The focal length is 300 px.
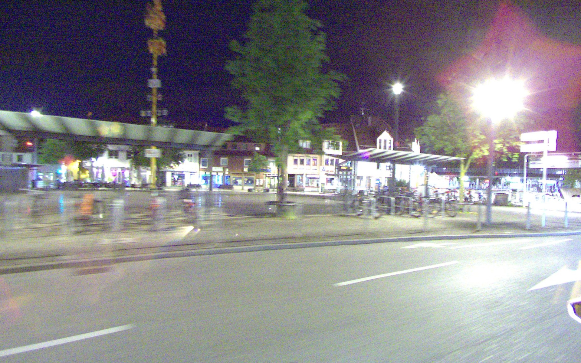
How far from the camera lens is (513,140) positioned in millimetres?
14490

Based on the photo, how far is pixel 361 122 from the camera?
56.2m

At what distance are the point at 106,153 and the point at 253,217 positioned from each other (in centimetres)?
5019

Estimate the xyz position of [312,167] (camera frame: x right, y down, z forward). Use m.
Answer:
(3.38, -2.79, 52.08)

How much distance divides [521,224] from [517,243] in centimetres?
364

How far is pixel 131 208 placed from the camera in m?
12.5

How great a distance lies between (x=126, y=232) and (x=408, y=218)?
9073 millimetres

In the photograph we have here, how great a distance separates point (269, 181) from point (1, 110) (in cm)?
4596

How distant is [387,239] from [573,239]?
5407 millimetres

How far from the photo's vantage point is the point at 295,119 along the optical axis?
10.3 metres

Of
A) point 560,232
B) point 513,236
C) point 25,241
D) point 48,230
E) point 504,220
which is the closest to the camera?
point 25,241

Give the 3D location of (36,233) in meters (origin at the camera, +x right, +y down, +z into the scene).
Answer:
(-6.01, 1.11, 6.99)

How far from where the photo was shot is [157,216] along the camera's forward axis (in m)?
8.59

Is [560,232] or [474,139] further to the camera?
[474,139]

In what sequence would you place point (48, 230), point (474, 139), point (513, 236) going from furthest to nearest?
1. point (474, 139)
2. point (513, 236)
3. point (48, 230)

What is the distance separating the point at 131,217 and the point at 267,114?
546cm

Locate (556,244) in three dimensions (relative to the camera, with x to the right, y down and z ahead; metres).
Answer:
(6.83, 1.51, 7.70)

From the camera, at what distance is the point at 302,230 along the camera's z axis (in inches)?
319

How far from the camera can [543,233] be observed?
9.28m

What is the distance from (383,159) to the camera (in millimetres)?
12793

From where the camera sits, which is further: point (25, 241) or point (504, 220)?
point (504, 220)

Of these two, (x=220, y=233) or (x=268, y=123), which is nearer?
(x=220, y=233)

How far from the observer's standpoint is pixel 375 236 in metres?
7.77
